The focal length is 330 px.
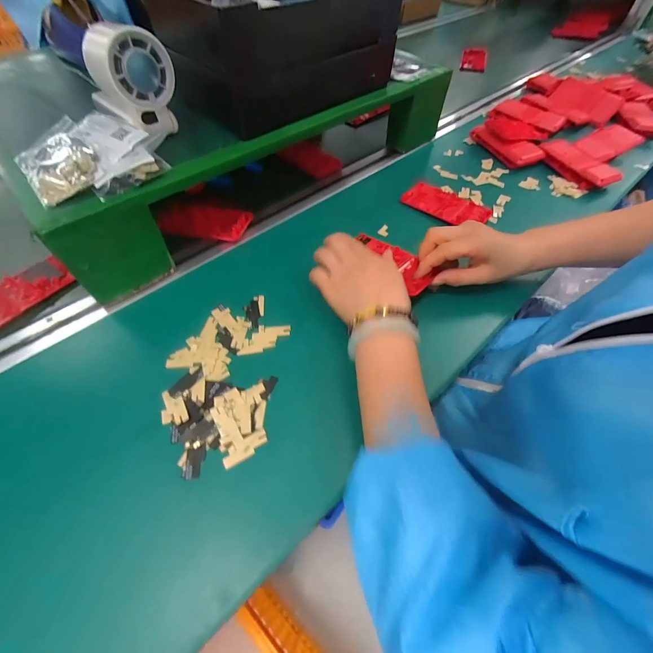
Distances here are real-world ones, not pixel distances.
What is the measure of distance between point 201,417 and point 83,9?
610mm

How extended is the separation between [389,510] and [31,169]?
440 mm

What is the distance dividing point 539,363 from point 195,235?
1.330 ft

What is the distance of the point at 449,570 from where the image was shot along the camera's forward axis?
0.599 ft

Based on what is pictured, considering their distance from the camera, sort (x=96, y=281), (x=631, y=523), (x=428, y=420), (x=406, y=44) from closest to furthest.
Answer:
(x=631, y=523) < (x=428, y=420) < (x=96, y=281) < (x=406, y=44)

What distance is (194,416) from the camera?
0.962 ft

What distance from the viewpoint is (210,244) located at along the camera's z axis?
42.5cm

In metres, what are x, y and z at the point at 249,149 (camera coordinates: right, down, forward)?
(-0.085, -0.196, 0.361)

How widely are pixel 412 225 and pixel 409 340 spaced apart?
0.266 meters

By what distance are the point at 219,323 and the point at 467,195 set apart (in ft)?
1.363

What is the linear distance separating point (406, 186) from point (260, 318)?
323 millimetres

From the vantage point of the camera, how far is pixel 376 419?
0.244m

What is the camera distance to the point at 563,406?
0.201 meters

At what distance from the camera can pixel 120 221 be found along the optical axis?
0.309 metres

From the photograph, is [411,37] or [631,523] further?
[411,37]

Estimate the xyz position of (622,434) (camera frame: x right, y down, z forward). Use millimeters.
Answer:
(147, 54, 163)

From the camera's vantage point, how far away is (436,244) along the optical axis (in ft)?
1.143

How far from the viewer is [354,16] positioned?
36.9 centimetres

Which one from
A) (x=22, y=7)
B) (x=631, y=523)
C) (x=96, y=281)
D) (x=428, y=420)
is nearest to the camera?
(x=631, y=523)

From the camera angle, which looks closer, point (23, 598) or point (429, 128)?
point (23, 598)

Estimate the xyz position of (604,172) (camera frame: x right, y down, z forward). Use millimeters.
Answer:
(431, -239, 507)

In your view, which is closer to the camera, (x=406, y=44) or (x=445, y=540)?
(x=445, y=540)

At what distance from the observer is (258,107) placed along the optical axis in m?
0.403
